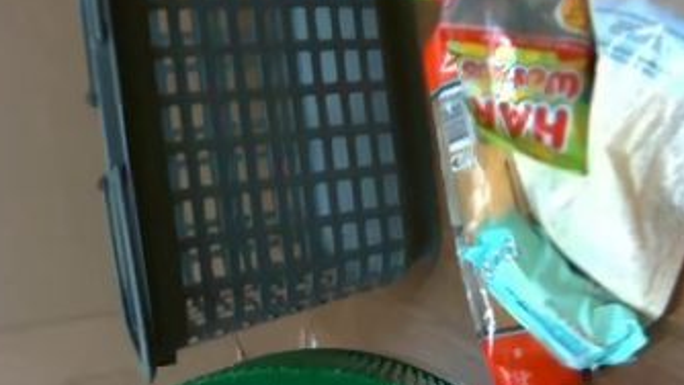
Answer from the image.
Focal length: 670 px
### Using a camera-centered coordinate system with x right, y down, z forward, where is the teal wipes pack, in centimetres?
(14.7, 6.4, 39.2)

